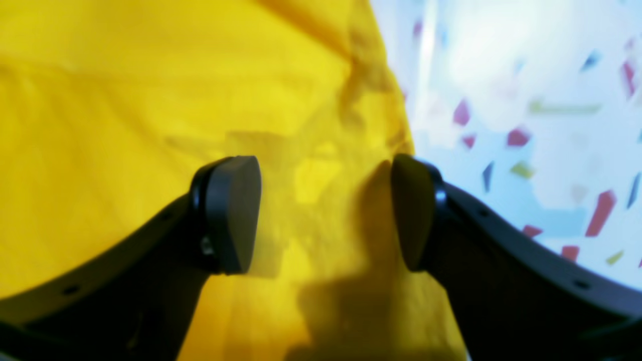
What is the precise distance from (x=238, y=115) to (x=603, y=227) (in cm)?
15.8

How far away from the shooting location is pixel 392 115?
4.21 inches

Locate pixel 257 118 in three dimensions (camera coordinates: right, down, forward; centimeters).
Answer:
(-2.7, -2.7, 11.7)

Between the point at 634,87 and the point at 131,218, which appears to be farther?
the point at 131,218

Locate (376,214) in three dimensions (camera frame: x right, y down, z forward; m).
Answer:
(0.023, 0.015, 0.117)

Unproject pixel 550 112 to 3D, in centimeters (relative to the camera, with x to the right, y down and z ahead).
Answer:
(8.7, -2.6, 10.3)

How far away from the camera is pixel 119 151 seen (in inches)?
4.98

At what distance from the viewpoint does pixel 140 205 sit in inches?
5.13

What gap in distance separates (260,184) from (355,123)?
48mm

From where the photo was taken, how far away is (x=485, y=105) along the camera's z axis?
104 millimetres

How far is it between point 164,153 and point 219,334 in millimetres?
88

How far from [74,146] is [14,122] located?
0.099ft

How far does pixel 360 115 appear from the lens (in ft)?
0.36

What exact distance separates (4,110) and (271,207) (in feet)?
0.43

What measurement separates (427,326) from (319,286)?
51mm

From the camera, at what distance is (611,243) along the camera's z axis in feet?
0.36

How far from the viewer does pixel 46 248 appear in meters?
0.13

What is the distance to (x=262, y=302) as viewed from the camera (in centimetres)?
12.6

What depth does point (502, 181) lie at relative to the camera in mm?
108
